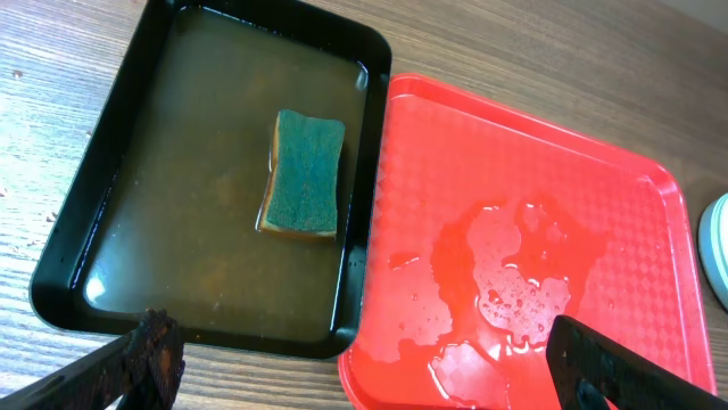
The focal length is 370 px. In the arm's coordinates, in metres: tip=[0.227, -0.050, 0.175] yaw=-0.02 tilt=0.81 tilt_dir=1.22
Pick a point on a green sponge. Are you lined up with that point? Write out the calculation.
Green sponge: pixel (305, 174)
Where the gripper would land, going straight down: (277, 325)
Offset right in the image ≈ 0.008 m
Offset up in the image ≈ 0.106 m
Image right, in the arm's axes = (cos(yaw), sin(yaw)) = (cos(-0.02), sin(-0.02)) = (1.000, -0.020)
Image up, in the arm's axes = (-sin(yaw), cos(yaw)) = (0.020, 1.000)
Move = offset right * image right + offset up * image up = 0.008 * (1.000, -0.020) + 0.106 * (0.020, 1.000) = (0.010, 0.106) m
New position = tip + move = (0.227, -0.050) + (0.010, 0.106) = (0.237, 0.056) m
Length of the move = sqrt(0.010^2 + 0.106^2) = 0.106 m
Lined up (within 0.02 m)? 0.106 >= 0.02, so no
